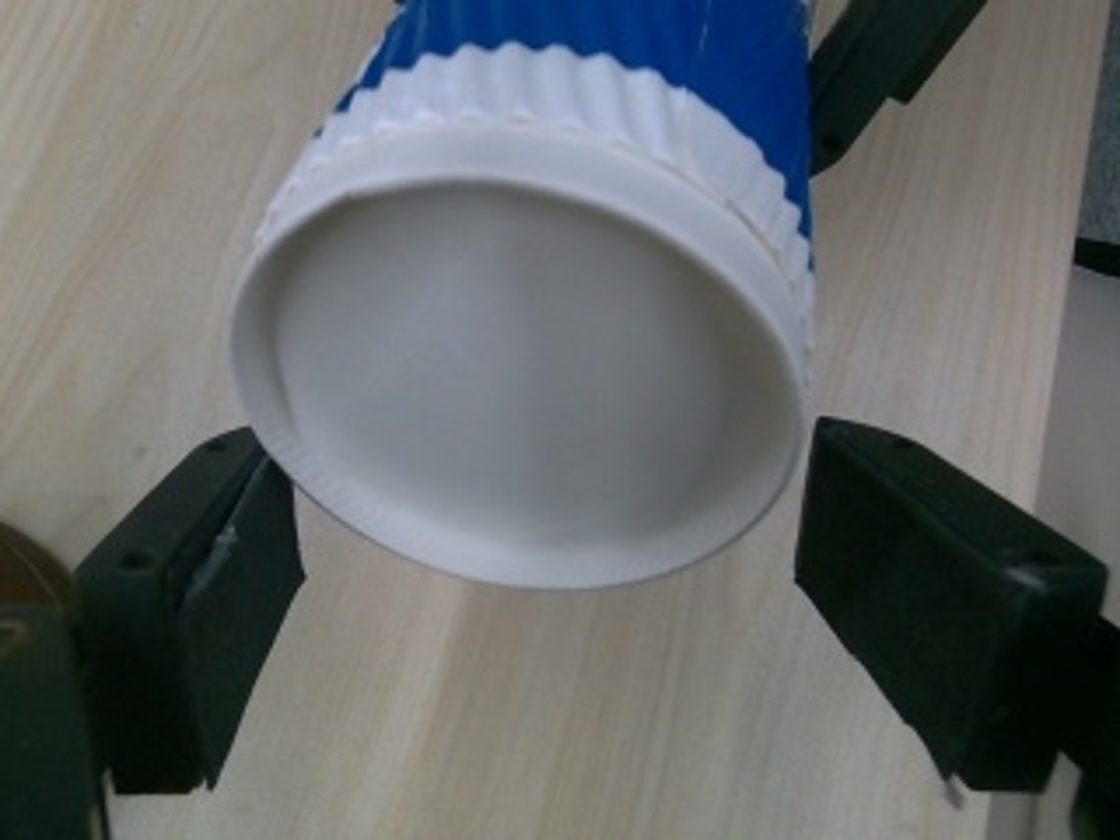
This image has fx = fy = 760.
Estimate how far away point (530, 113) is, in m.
0.061
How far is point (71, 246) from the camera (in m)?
0.208
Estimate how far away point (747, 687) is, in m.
0.192
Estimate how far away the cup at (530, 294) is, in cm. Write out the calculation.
Actual size ≈ 5.5 cm
Opposite edges: (236, 294), (810, 294)
Size in the image = 810 − 236 = 574 px
Distance from the camera = focal length × actual size / size in the image = 760 × 5.5 / 574 = 7.3 cm
